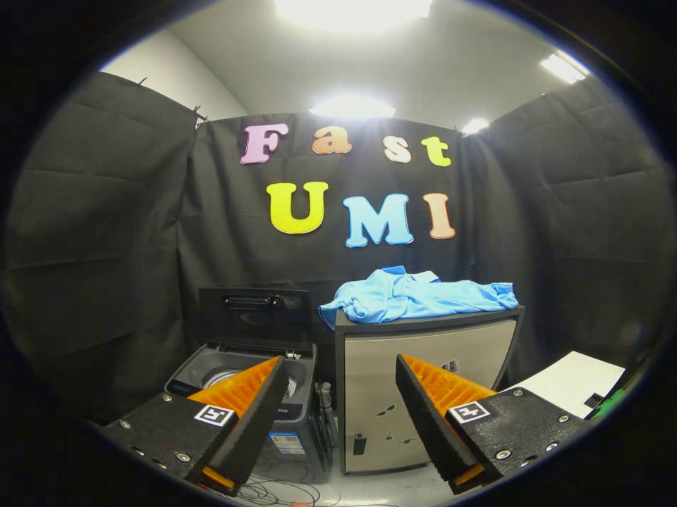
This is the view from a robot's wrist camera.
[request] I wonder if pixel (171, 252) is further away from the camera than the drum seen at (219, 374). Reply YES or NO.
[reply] YES
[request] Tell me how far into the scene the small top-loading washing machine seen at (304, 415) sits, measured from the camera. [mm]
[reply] It's 342 mm away.
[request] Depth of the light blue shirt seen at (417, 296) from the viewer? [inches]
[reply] Approximately 17 in.
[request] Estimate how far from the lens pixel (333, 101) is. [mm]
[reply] The camera is 2269 mm from pixel (333, 101).
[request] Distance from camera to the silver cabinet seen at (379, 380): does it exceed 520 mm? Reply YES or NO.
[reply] NO
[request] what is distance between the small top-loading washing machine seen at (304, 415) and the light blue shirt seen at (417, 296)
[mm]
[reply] 361 mm
